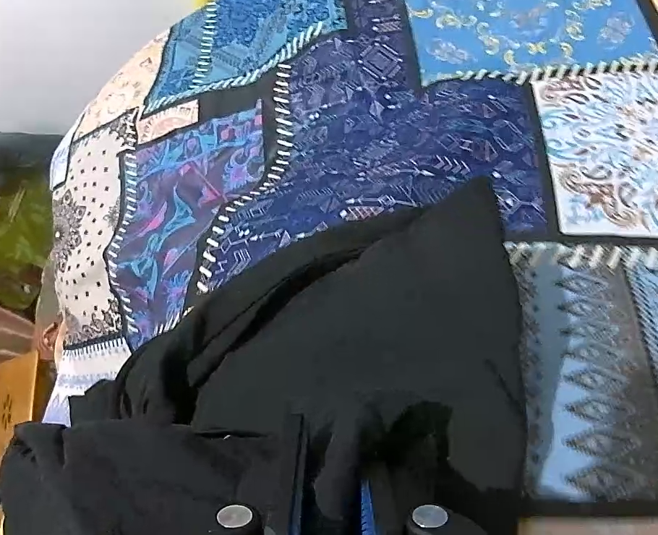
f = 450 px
Question: What depth would a depth sensor at the camera report for the point at [62, 69] in centimetres?
Answer: 112.9cm

Question: What depth would a depth sensor at the camera report for the point at [458, 119] in centimetres?
Answer: 26.2cm

Question: What depth would a depth sensor at the camera report for the point at [70, 213] in centimetres?
Answer: 46.5cm

Question: What depth would a depth sensor at the camera report for the point at [525, 170] in centimetres?
Answer: 23.0cm

Question: What depth would a depth sensor at the camera report for the point at [581, 298] in centimetres?
Answer: 16.9cm

Question: What depth would a depth sensor at the camera report for the point at [353, 15] in centimetres?
Answer: 33.1cm

Question: distance from camera to the point at [18, 190] in centimetres?
Answer: 129.2cm

